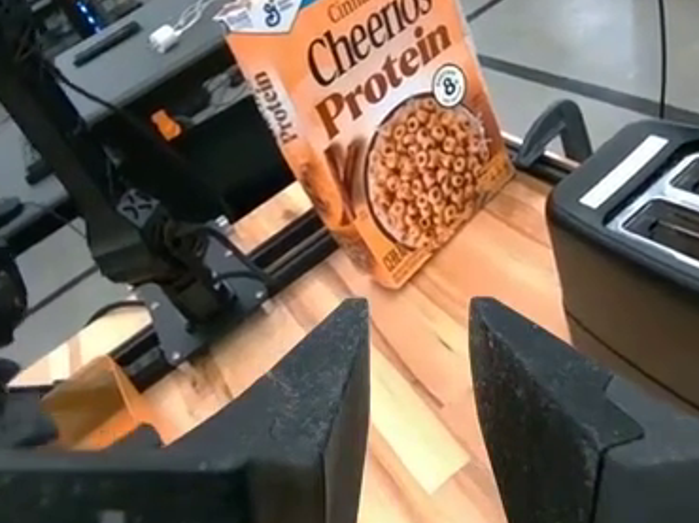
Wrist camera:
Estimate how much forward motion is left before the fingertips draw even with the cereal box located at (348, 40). ~43.7 centimetres
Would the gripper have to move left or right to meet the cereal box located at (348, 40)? left
